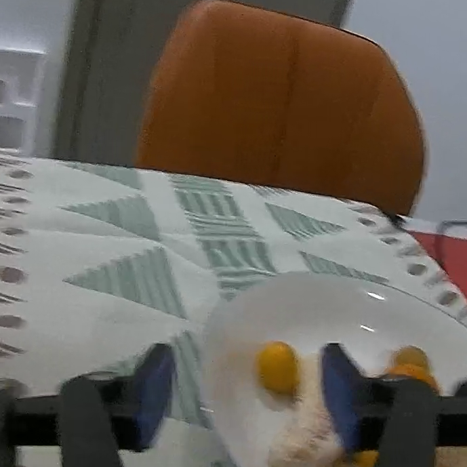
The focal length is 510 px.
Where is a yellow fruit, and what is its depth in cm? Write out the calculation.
Location: (278, 368)
Endpoints: (277, 341), (277, 394)
Apparent size = 394 - 341 = 53 px
Actual size ≈ 2.9 cm
Depth = focal length × actual size / apparent size = 510 × 2.9 / 53 = 27.9 cm
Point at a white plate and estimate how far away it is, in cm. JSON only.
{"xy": [305, 310], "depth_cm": 30.7}
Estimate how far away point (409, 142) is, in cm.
78.1
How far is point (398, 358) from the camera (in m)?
0.294
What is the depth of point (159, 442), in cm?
22.5
